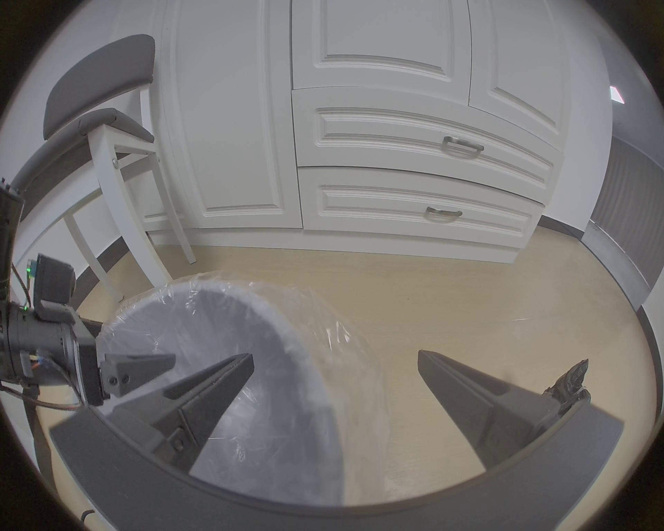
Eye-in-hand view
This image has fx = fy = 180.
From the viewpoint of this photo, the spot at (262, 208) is 49.8 cm away.
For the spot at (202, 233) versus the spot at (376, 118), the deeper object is the spot at (202, 233).
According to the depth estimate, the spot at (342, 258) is 55.8 cm from the camera.
